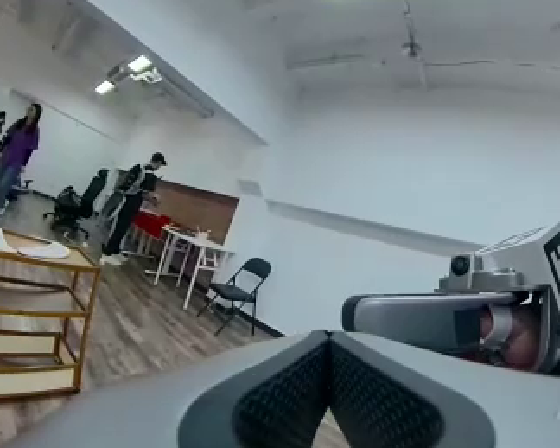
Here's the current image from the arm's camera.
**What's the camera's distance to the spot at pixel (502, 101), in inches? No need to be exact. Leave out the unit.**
72

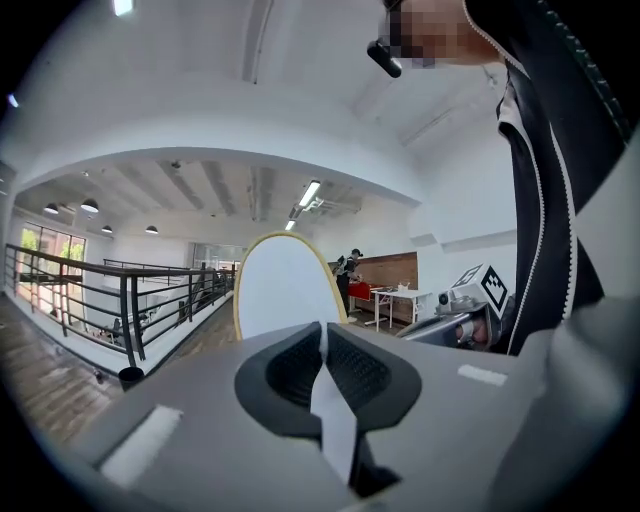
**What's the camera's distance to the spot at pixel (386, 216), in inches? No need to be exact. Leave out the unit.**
124

